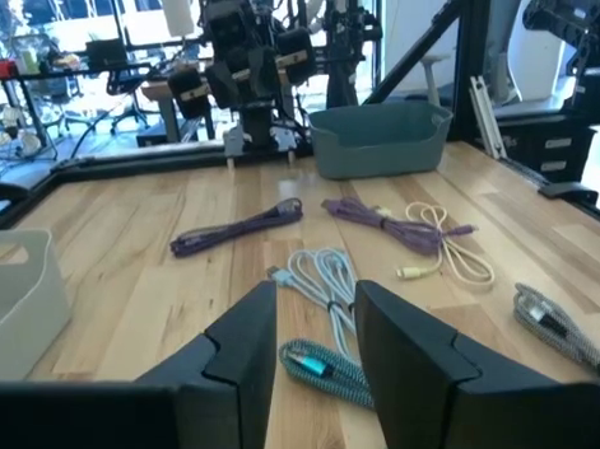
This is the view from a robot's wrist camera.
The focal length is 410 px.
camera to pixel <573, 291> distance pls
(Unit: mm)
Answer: roughly 352 mm
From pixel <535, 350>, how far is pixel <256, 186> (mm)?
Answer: roughly 434 mm
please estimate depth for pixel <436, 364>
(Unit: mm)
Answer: roughly 64 mm
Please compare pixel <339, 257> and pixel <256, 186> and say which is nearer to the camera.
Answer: pixel <339, 257>
